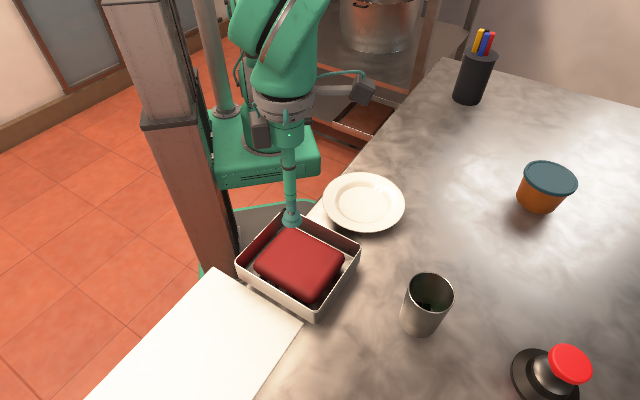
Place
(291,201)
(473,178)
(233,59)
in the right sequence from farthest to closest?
(233,59) > (473,178) > (291,201)

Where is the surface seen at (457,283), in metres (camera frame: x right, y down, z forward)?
(0.256, 0.155, 0.667)

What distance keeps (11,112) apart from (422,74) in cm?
243.4

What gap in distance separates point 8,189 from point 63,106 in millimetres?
696

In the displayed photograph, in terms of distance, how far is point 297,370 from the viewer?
1.838 feet

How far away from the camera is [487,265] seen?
27.33 inches

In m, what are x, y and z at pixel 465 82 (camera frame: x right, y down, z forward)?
(0.418, -0.338, 1.031)

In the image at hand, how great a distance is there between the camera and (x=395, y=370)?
562 millimetres

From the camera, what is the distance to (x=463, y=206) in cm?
79.8

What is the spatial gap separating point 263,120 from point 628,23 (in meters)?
2.672

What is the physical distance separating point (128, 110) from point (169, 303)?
1624 millimetres

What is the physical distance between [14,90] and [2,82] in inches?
2.85

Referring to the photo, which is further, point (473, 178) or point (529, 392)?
point (473, 178)

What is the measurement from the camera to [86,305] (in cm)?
153.5

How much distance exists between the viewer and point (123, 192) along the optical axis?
6.531ft

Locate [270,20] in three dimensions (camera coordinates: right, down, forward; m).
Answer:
(-0.043, -0.156, 0.311)

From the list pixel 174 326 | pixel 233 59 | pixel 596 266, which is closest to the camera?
pixel 174 326

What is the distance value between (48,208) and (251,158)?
5.144 feet

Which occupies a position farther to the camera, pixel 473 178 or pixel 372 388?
pixel 473 178

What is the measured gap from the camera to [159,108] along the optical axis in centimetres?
78.7

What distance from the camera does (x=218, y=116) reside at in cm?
110.1

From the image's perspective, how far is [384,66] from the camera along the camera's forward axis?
6.178ft

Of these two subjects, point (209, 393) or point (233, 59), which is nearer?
point (209, 393)
